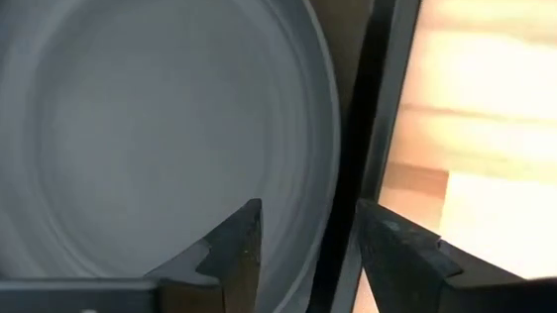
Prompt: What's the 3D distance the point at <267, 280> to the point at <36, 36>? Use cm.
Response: 21.3 centimeters.

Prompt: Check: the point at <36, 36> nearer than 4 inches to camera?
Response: No.

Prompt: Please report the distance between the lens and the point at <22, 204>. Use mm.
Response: 213 millimeters.

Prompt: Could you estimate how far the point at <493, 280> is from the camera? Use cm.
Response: 5.6 centimeters.

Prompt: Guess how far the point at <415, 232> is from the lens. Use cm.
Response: 7.8 centimeters.

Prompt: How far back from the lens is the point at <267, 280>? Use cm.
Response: 16.6 centimeters.

